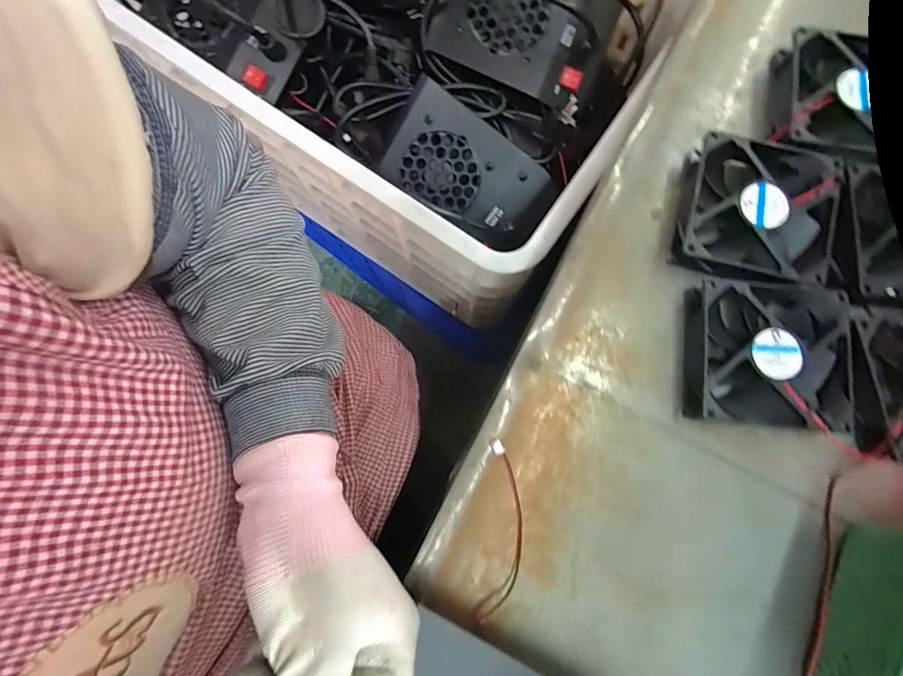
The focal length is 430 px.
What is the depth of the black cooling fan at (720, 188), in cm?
30.0
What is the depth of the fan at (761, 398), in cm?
28.4
